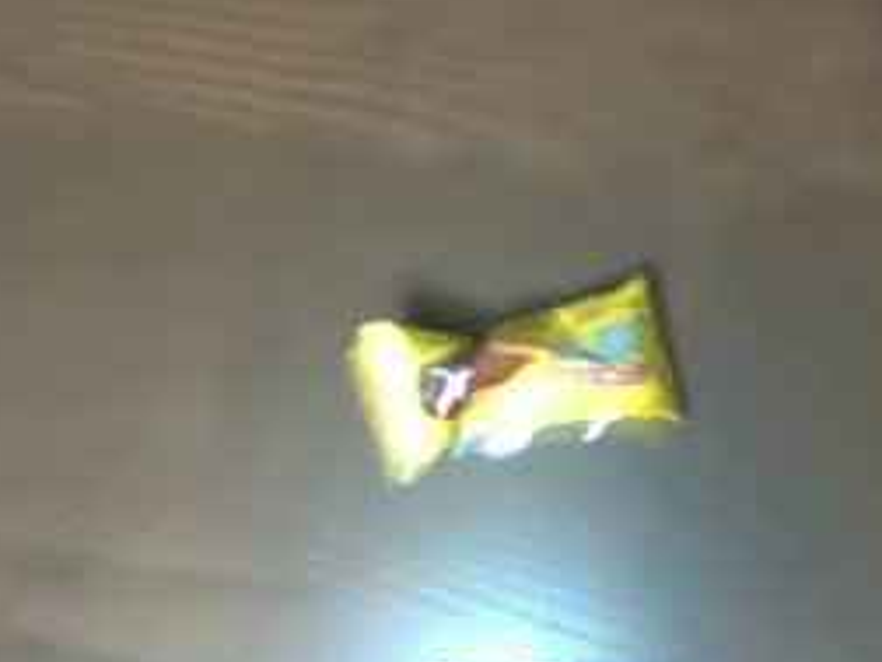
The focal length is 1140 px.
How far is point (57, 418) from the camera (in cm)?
49.0
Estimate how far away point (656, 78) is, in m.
0.43
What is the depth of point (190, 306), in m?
0.48
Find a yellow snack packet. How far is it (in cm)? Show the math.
Location: (565, 373)
Opposite edges: (366, 407), (664, 342)
Apparent span = sqrt((664 - 366)^2 + (407 - 342)^2) = 305 px
Actual span: about 11.7 cm
Distance from the camera = focal length * actual span / apparent span = 1140 * 11.7 / 305 = 43.7 cm
